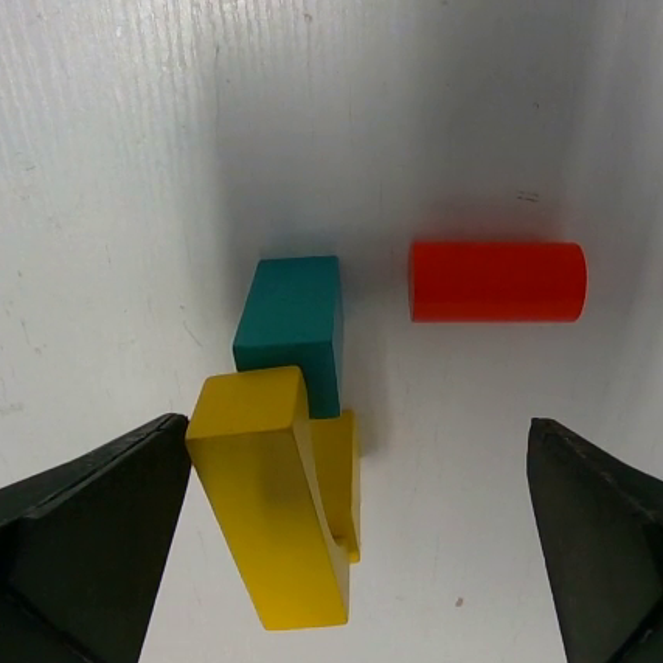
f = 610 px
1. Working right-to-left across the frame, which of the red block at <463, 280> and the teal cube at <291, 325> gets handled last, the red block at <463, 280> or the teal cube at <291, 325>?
the teal cube
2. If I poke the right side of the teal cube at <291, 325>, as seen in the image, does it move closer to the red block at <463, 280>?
no
